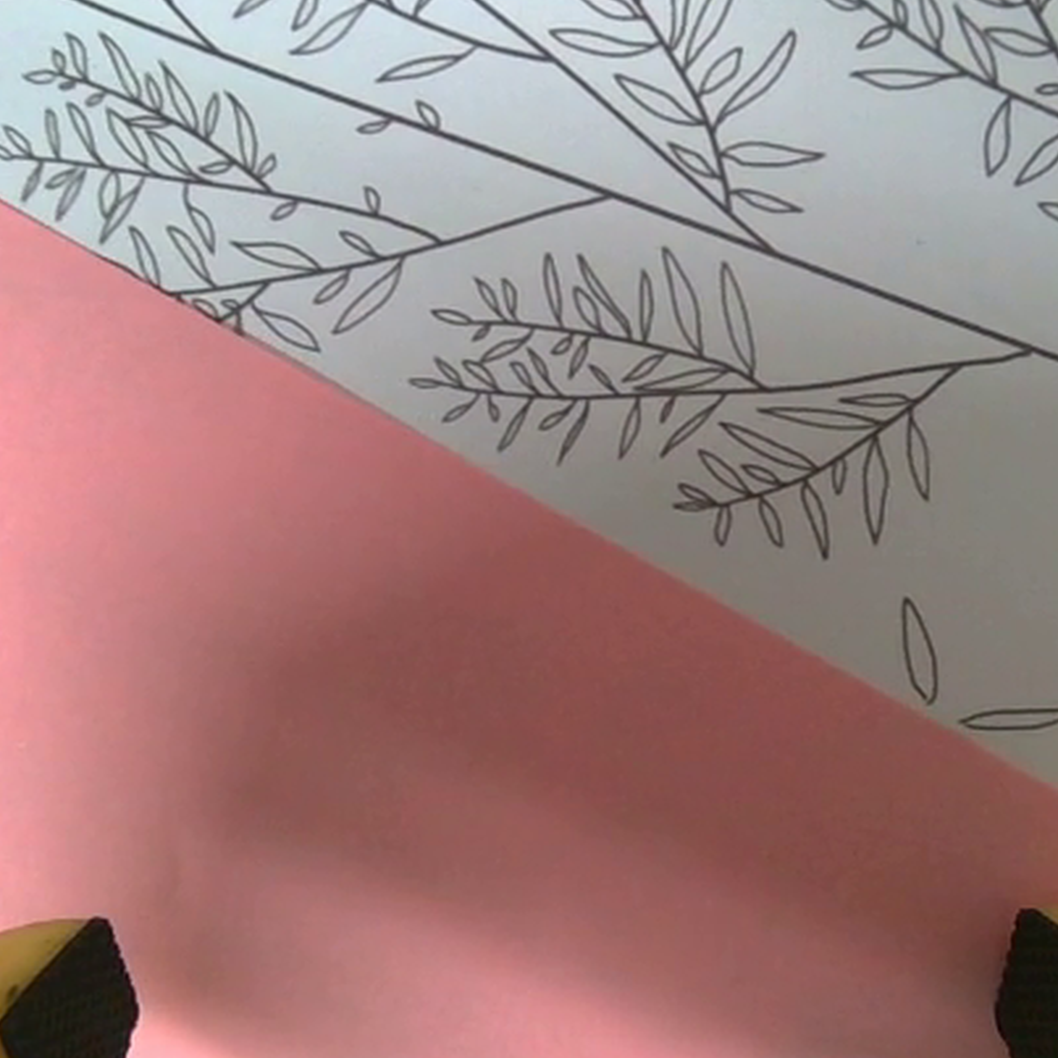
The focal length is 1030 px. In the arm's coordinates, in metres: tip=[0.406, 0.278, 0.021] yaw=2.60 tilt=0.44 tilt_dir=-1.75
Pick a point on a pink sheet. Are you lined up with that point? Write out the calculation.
Pink sheet: at (366, 812)
Spot straight below the gripper: (577, 939)
Gap right in the image ~ -0.021 m
Gap up in the image ~ 0.012 m
Image right, in the arm's axes = (cos(yaw), sin(yaw)) = (cos(2.60), sin(2.60)) = (-0.857, 0.516)
Image up, in the arm's axes = (-sin(yaw), cos(yaw)) = (-0.516, -0.857)
Move = gap right * image right + gap up * image up = -0.021 * (-0.857, 0.516) + 0.012 * (-0.516, -0.857) = (0.012, -0.021) m
Target = tip + move = (0.406, 0.278) + (0.012, -0.021) = (0.418, 0.257) m
Length of the move = sqrt(0.012**2 + (-0.021)**2) = 0.024 m
Lined up (within 0.02 m)? 0.024 >= 0.02, so no
